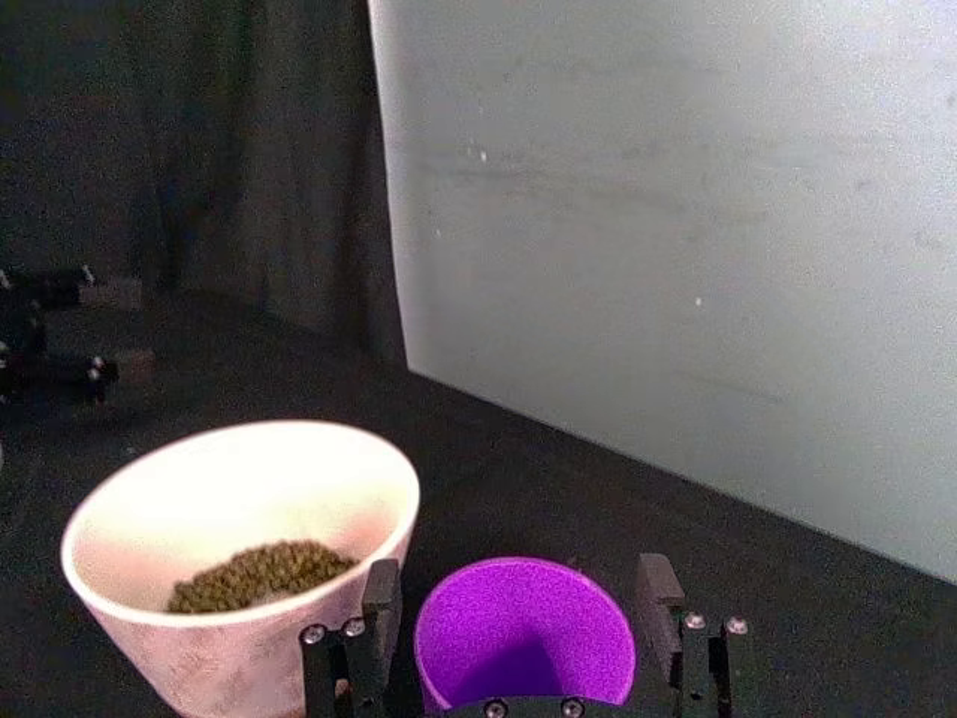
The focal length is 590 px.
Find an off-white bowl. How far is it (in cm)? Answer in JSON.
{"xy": [220, 492], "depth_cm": 28.7}
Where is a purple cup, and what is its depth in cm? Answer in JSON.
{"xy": [510, 627], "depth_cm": 18.9}
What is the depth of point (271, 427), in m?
0.294
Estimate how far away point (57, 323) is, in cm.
69.0
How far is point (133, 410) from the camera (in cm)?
48.7
